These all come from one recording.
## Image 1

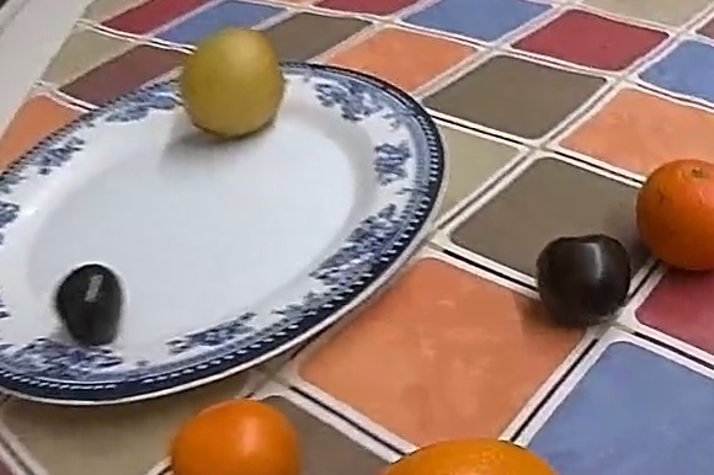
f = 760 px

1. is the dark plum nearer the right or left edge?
right
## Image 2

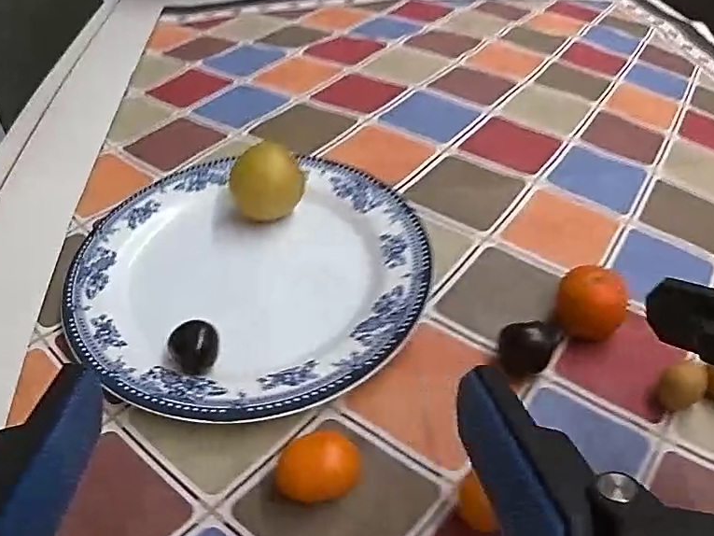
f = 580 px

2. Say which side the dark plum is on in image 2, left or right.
left
